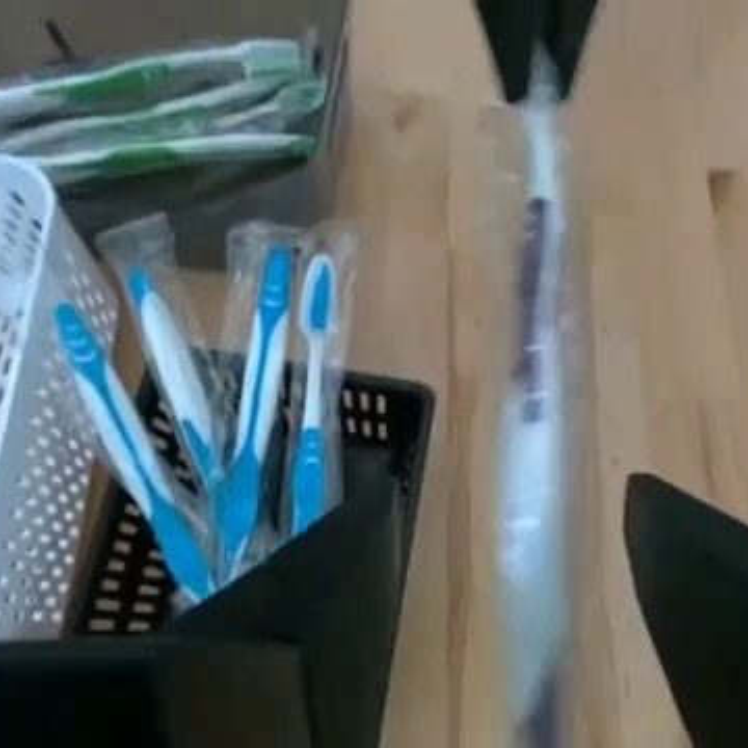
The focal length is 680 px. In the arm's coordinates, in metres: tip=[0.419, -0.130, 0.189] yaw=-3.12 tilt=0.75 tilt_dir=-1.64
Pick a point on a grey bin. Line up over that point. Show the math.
Grey bin: at (5, 38)
Going straight down, the gripper lands at: (437, 599)
Offset right in the image ≈ -0.225 m
Offset up in the image ≈ 0.270 m
Image right, in the arm's axes = (cos(yaw), sin(yaw)) = (cos(-3.12), sin(-3.12)) = (-1.000, -0.022)
Image up, in the arm's axes = (-sin(yaw), cos(yaw)) = (0.022, -1.000)
Move = offset right · image right + offset up · image up = -0.225 · (-1.000, -0.022) + 0.270 · (0.022, -1.000) = (0.231, -0.265) m
New position = tip + move = (0.419, -0.130) + (0.231, -0.265) = (0.650, -0.395) m
Distance to move = √(0.231² + (-0.265)²) = 0.352 m
Already lined up (within 0.02 m)? 0.352 ≥ 0.02, so no
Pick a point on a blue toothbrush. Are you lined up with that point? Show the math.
Blue toothbrush: at (266, 352)
Going straight down, the gripper lands at: (437, 599)
Offset right in the image ≈ -0.068 m
Offset up in the image ≈ 0.083 m
Image right, in the arm's axes = (cos(yaw), sin(yaw)) = (cos(-3.12), sin(-3.12)) = (-1.000, -0.022)
Image up, in the arm's axes = (-sin(yaw), cos(yaw)) = (0.022, -1.000)
Move = offset right · image right + offset up · image up = -0.068 · (-1.000, -0.022) + 0.083 · (0.022, -1.000) = (0.070, -0.082) m
New position = tip + move = (0.419, -0.130) + (0.070, -0.082) = (0.489, -0.212) m
Distance to move = √(0.070² + (-0.082)²) = 0.108 m
Lined up (within 0.02 m)? 0.108 ≥ 0.02, so no
